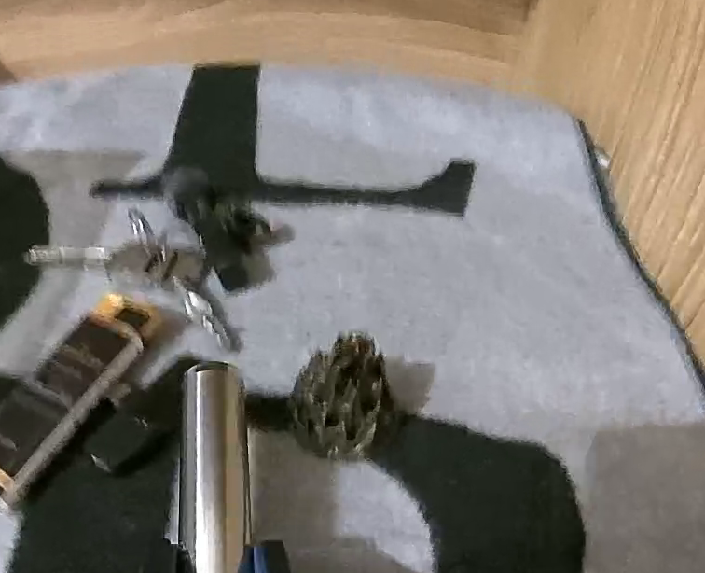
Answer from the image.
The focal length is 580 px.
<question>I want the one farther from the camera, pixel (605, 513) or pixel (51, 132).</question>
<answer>pixel (51, 132)</answer>
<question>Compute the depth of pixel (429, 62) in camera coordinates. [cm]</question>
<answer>39.0</answer>
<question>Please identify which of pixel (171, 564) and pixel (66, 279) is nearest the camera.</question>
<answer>pixel (171, 564)</answer>
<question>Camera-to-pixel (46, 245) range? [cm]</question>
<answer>20.8</answer>
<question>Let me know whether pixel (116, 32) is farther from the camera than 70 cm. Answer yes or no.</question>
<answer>no</answer>
